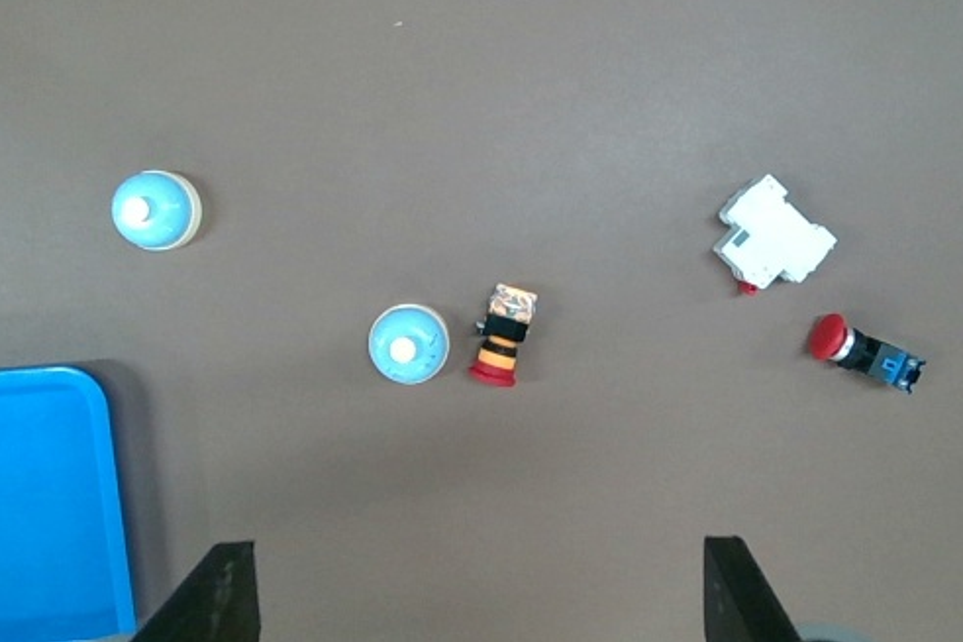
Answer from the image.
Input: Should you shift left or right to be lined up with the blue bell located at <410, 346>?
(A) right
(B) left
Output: (B) left
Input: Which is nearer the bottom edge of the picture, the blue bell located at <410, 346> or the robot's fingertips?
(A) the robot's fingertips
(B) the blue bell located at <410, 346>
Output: (A) the robot's fingertips
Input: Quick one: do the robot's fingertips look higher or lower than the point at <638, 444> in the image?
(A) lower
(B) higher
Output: (A) lower
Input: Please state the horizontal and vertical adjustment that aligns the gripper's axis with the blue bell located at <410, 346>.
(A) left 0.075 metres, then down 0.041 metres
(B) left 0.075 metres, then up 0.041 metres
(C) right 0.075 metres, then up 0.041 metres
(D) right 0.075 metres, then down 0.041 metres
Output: (A) left 0.075 metres, then down 0.041 metres
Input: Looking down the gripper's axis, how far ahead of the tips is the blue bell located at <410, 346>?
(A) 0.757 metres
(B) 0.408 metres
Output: (B) 0.408 metres
